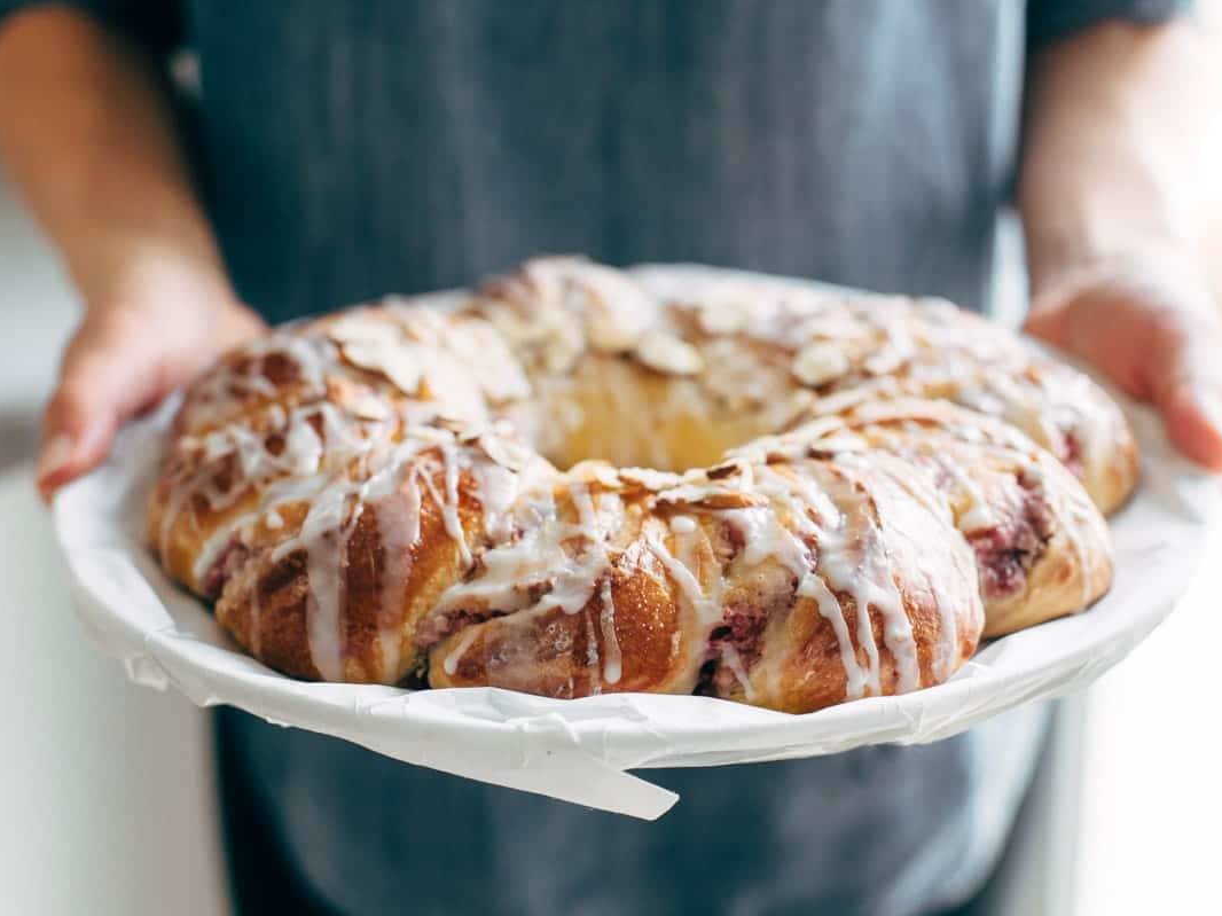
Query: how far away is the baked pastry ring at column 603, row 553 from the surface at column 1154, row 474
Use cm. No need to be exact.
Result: 19
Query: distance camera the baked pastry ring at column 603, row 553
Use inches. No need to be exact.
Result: 22
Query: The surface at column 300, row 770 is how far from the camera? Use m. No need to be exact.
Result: 0.79
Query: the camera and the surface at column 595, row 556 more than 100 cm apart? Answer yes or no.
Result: No
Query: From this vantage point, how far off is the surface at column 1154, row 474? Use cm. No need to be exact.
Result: 64
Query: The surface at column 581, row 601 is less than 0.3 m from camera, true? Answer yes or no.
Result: No
